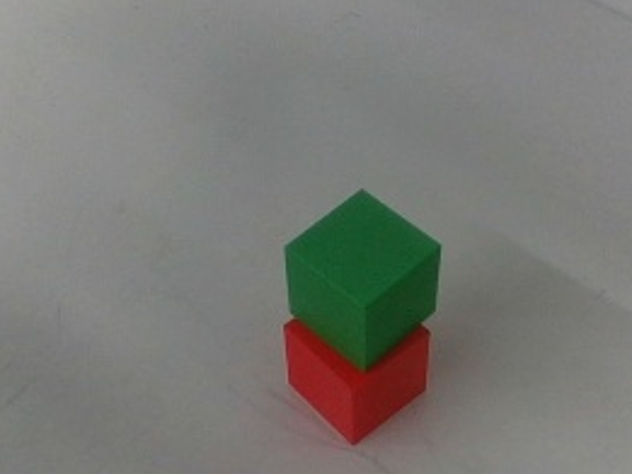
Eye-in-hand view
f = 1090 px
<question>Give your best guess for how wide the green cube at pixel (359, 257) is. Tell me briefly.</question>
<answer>67 millimetres, roughly.</answer>
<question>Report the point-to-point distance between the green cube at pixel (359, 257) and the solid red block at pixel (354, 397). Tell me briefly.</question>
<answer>Estimated: 73 millimetres.</answer>
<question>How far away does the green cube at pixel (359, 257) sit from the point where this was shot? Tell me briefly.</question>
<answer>The depth is 472 millimetres.</answer>
